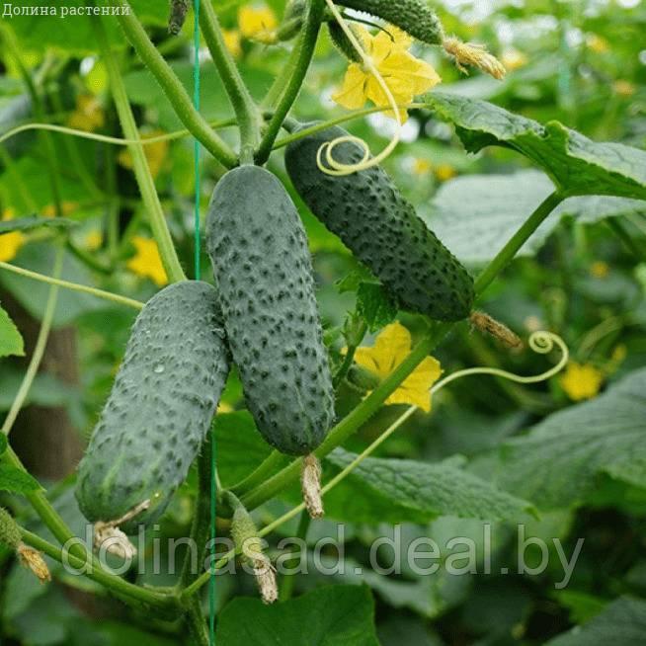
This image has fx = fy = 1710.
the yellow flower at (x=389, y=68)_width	3.6 cm
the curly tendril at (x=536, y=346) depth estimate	73.1 cm
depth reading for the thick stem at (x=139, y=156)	66.4 cm
